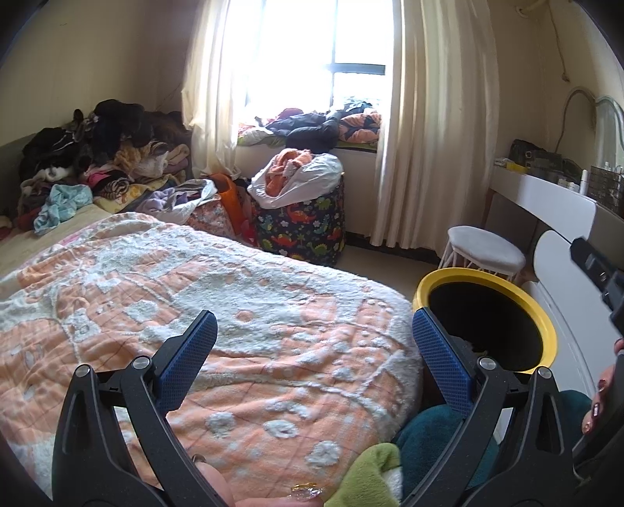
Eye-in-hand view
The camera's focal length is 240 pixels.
<question>Okay, how far behind pixel <216, 263> does pixel <233, 114> sit, in inches?</question>
<answer>42.8 inches</answer>
<question>Camera-to-pixel <376, 330> range, in inches?</question>
<answer>11.7 inches</answer>
<question>Is the camera closer to pixel <403, 241> than to pixel <476, 304>?</question>
<answer>No</answer>
<question>So which is further, pixel <417, 160> or pixel <190, 277>?</question>
<answer>Pixel <417, 160></answer>
<question>Q: distance between pixel <190, 277> and pixel <216, 263>, in inches?</question>
<answer>2.1 inches</answer>
